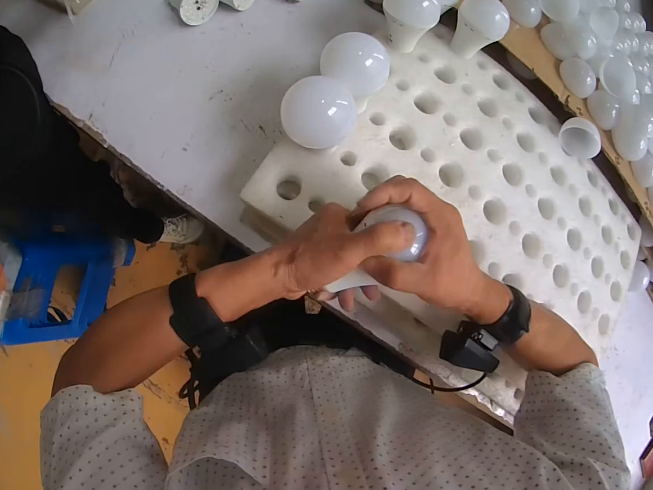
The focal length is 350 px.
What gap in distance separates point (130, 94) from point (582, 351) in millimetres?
649

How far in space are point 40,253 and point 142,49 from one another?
1.763 feet

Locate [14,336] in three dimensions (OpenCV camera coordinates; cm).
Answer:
(-71.5, 19.3, 52.6)

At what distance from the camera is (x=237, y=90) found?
42.0cm

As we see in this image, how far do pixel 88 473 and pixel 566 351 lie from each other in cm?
42.5

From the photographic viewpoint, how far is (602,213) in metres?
0.41

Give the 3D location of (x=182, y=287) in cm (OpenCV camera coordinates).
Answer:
(-11.5, 3.3, 25.7)

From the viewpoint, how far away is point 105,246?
83.9 centimetres

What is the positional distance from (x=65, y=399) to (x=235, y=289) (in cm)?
16.7

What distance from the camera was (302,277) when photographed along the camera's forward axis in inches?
10.17

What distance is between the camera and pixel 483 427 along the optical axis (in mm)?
257

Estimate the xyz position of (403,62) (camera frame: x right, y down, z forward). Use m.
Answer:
(0.096, -0.229, 0.382)

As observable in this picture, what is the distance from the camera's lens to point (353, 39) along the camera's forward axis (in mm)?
281

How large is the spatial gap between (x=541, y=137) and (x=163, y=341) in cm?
51.6

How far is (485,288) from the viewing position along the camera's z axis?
10.64 inches

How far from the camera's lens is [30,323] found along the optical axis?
584mm

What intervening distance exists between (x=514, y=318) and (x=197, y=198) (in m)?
0.37

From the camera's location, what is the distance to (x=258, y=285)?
10.12 inches
